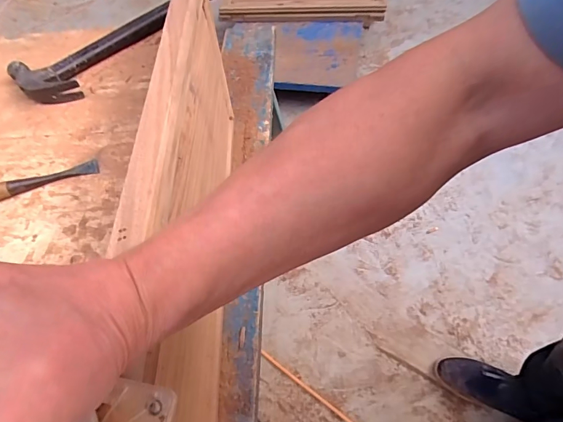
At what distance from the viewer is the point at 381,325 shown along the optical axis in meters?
1.072

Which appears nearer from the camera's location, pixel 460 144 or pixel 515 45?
pixel 515 45

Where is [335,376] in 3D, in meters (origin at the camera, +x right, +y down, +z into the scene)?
(0.135, 0.427, 0.991)

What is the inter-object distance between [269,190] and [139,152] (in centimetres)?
18.7

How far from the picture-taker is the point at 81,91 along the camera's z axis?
0.515 meters

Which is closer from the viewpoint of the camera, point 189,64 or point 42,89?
point 189,64

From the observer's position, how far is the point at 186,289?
16.4 centimetres

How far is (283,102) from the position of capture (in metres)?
1.519

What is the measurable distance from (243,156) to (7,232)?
0.444m

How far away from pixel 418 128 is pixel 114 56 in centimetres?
52.9

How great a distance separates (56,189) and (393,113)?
0.403 m

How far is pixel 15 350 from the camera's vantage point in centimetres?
10.8

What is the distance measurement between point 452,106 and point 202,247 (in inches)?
6.32

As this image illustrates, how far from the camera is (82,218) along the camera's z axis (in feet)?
1.334

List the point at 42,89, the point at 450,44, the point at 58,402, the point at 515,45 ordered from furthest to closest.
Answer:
the point at 42,89 → the point at 450,44 → the point at 515,45 → the point at 58,402

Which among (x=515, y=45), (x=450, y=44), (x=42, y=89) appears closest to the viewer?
(x=515, y=45)

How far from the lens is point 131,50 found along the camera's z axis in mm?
570

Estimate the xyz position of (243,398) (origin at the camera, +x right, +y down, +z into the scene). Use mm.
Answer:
(-55, 259, 518)

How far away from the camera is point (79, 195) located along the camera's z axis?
42.3 centimetres

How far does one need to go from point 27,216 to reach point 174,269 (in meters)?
0.350

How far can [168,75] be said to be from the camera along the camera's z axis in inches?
14.91

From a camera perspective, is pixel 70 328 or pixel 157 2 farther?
pixel 157 2

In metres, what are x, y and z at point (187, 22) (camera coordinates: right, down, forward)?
(-0.117, -0.234, 0.443)
